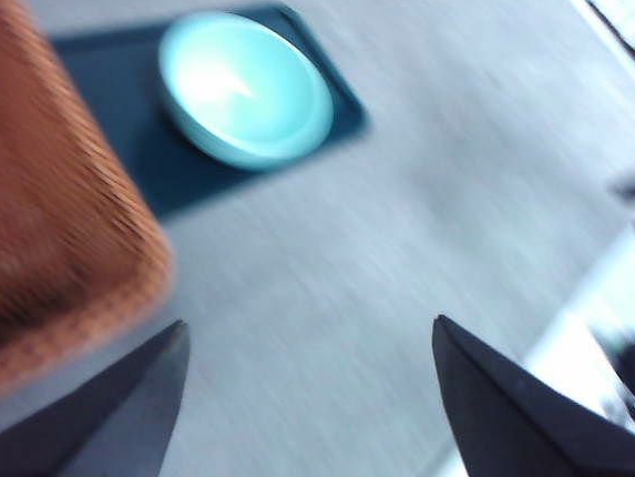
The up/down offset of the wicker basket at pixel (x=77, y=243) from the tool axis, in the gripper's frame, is 5cm down.
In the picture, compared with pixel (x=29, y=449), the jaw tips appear higher.
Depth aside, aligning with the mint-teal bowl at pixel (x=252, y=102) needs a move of 5cm left and 1cm up.
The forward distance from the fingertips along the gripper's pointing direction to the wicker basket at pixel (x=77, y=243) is 17cm.
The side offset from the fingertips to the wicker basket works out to 14cm left.
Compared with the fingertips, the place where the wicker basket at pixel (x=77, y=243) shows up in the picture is higher.
